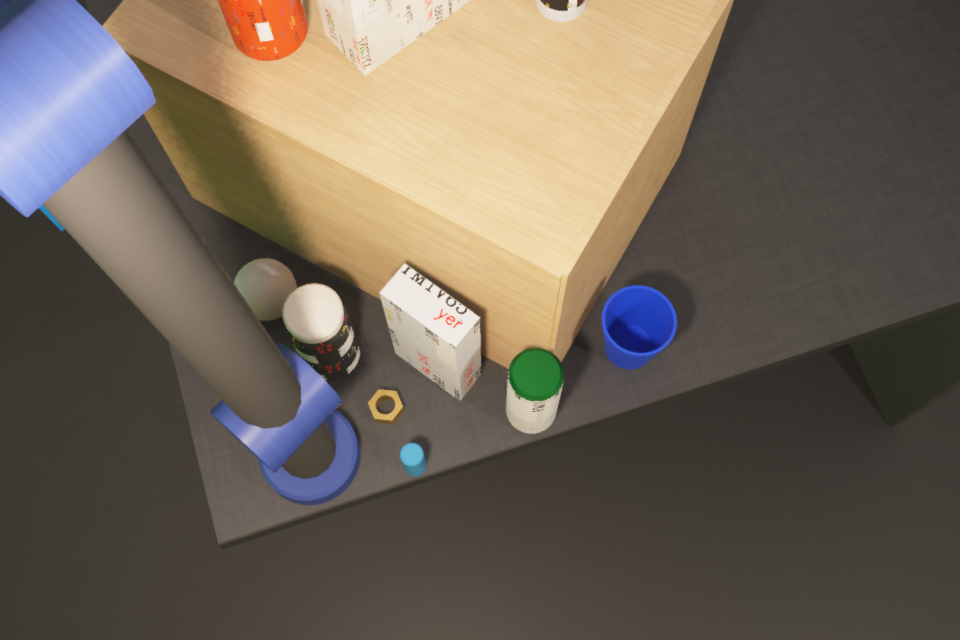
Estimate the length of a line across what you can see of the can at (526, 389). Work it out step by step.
True size ≈ 5.1 cm
Edges: (507, 388), (560, 392)
Size in the image = √((560 − 507)² + (392 − 388)²) = 53 px
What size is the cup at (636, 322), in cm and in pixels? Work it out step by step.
True size ≈ 8.3 cm
Edges: (606, 353), (663, 296)
Size in the image = √((663 − 606)² + (353 − 296)²) = 81 px
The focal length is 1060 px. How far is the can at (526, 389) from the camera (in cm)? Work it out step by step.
Distance = focal length × true size ÷ size in the image = 1060 × 5.1 ÷ 53 = 102.0 cm
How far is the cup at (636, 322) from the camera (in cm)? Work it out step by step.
Distance = focal length × true size ÷ size in the image = 1060 × 8.3 ÷ 81 = 108.6 cm
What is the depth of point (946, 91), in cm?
125.2
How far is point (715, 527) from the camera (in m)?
1.894
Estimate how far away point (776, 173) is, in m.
1.217
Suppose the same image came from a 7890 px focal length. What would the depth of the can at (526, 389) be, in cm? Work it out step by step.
Distance = focal length × true size ÷ size in the image = 7890 × 5.1 ÷ 53 = 759.2 cm
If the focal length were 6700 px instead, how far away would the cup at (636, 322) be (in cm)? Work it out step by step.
Distance = focal length × true size ÷ size in the image = 6700 × 8.3 ÷ 81 = 686.5 cm
